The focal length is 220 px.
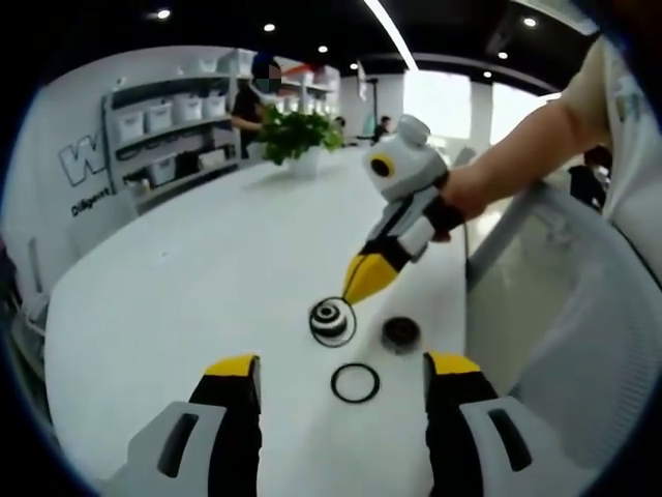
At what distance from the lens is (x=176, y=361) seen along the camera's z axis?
189 millimetres

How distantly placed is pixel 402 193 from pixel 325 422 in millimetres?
235

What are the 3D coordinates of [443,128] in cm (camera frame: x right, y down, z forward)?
(236.3, -283.0, 398.3)

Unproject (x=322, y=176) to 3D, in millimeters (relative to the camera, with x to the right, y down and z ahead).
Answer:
(-66, -312, 846)

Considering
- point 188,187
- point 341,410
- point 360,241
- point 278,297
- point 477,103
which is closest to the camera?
point 341,410

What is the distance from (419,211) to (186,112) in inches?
88.93

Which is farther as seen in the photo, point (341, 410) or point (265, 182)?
point (265, 182)

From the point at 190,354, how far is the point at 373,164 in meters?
0.302

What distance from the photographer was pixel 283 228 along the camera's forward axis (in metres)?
0.464

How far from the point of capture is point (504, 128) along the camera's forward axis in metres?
3.290

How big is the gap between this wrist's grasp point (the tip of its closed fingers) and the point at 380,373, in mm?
104

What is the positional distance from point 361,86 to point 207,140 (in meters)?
1.866

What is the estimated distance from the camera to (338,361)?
20.6cm

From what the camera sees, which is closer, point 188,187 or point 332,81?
point 188,187

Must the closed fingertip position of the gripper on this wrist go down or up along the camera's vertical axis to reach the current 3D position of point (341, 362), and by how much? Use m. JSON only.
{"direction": "down", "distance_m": 0.052}

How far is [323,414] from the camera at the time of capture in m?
0.158

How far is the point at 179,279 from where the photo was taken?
1.063ft

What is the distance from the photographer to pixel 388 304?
0.888ft

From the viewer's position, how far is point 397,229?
187 millimetres

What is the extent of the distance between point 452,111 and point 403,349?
5.390 m

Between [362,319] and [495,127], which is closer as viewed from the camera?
[362,319]

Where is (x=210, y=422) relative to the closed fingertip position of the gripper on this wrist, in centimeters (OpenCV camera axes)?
(-4.5, -0.3, -6.9)

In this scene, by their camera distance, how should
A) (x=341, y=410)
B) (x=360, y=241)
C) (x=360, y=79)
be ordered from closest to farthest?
(x=341, y=410) < (x=360, y=241) < (x=360, y=79)

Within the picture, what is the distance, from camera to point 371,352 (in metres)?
0.214

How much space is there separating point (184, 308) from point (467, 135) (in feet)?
17.929

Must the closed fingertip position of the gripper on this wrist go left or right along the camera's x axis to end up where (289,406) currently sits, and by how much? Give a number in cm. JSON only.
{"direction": "left", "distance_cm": 4.9}

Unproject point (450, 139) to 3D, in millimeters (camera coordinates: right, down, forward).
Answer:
(2532, -2602, 4028)
